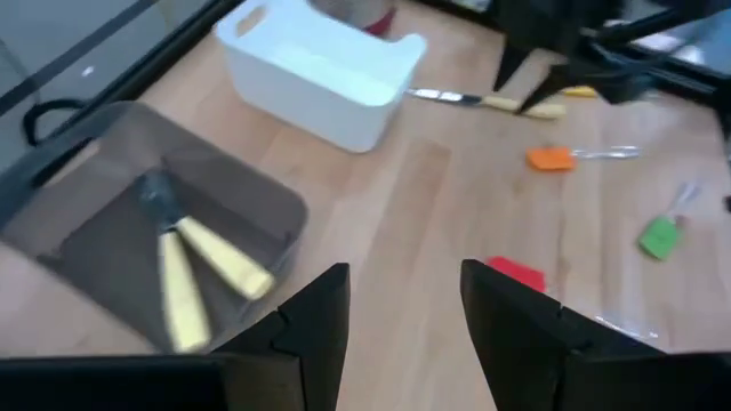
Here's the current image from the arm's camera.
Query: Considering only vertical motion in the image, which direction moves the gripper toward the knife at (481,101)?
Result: up
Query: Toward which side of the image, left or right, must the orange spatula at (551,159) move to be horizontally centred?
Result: left
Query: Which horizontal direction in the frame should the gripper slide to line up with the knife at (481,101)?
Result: right
